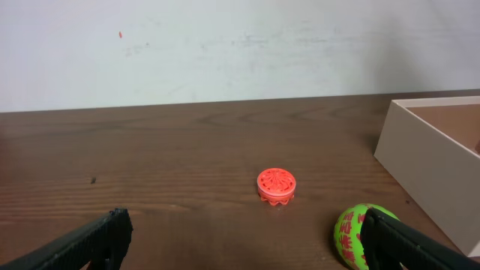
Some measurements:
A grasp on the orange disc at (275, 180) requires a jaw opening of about 4.9 cm.
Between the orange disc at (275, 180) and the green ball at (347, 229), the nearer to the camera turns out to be the green ball.
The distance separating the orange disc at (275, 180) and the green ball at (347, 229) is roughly 11.9 cm.
